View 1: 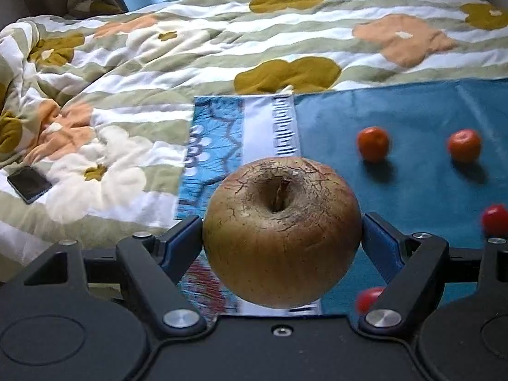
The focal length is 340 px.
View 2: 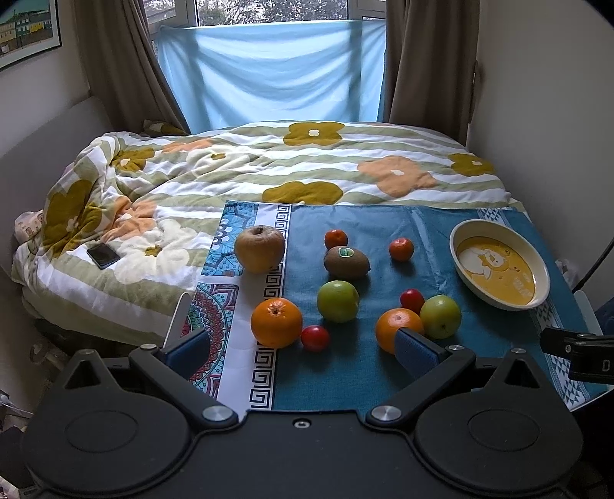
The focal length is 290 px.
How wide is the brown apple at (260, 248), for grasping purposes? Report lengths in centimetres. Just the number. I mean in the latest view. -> 7.1
